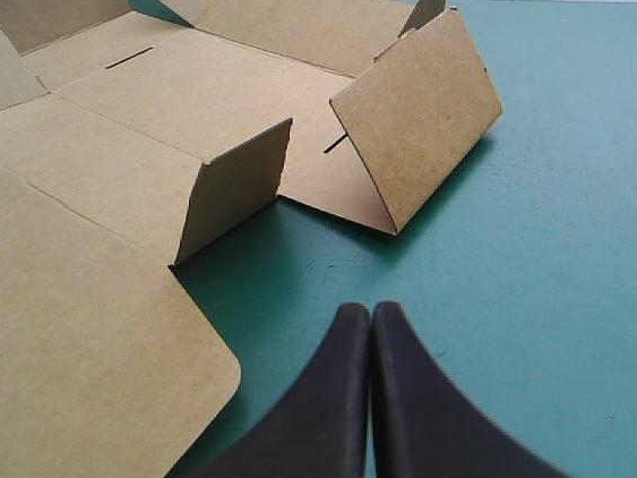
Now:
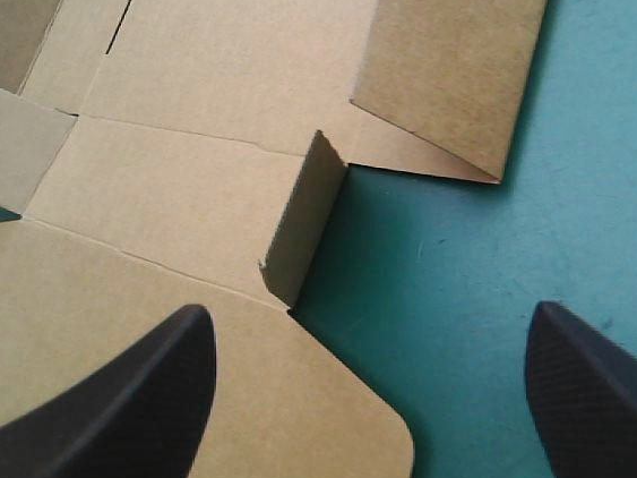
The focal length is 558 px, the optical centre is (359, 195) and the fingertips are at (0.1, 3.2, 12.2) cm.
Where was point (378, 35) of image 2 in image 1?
[364, 82]
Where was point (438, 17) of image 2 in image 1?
[403, 104]
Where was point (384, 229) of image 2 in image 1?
[286, 245]
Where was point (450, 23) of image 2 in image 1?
[409, 113]
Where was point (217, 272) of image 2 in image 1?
[116, 223]
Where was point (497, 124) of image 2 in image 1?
[411, 193]
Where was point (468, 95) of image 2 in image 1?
[402, 161]
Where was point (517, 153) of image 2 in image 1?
[413, 230]
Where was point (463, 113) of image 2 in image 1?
[393, 168]
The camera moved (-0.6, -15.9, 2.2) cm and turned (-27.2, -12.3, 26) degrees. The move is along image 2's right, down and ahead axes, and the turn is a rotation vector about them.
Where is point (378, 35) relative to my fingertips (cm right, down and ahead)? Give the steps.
Match in image 1: (364, 82)
Lens distortion: small
With the camera's turn undone = (364, 82) rotated by (27.2, 12.3, -26) degrees = (364, -264)
Shift in y = -264 - 35 = -299 px
Pixels from centre = -264 - 195 = -459 px
Depth = (focal length * move down - pixels from centre * move ahead) / shift = (558 * (-15.9) - (-459) * 2.2) / (-299) = (-8872.2 - (-1009.8)) / (-299) = -7862.4 / (-299) = 26.3 cm
Right of the camera = (x - centre x) * depth / focal length = (378 - 359) * 26.3 / 558 = 0.9 cm
Down from the camera = (y - centre y) * depth / focal length = (35 - 195) * 26.3 / 558 = -7.5 cm
From the fingertips = (right, down, depth) - fingertips = (0.9, -7.5, 26.3) - (0.1, 3.2, 12.2) = (0.8, -10.7, 14.1) cm
If I closed now, would that point be between the fingertips? no
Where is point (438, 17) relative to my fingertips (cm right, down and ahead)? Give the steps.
Match in image 1: (403, 104)
Lens distortion: small
With the camera's turn undone = (403, 104) rotated by (27.2, 12.3, -26) degrees = (421, -264)
Shift in y = -264 - 17 = -281 px
Pixels from centre = -264 - 195 = -459 px
Depth = (focal length * move down - pixels from centre * move ahead) / shift = (558 * (-15.9) - (-459) * 2.2) / (-281) = (-8872.2 - (-1009.8)) / (-281) = -7862.4 / (-281) = 28.0 cm
Right of the camera = (x - centre x) * depth / focal length = (438 - 359) * 28.0 / 558 = 4.0 cm
Down from the camera = (y - centre y) * depth / focal length = (17 - 195) * 28.0 / 558 = -8.9 cm
From the fingertips = (right, down, depth) - fingertips = (4.0, -8.9, 28.0) - (0.1, 3.2, 12.2) = (3.9, -12.1, 15.8) cm
If I closed now, would that point be between the fingertips? no
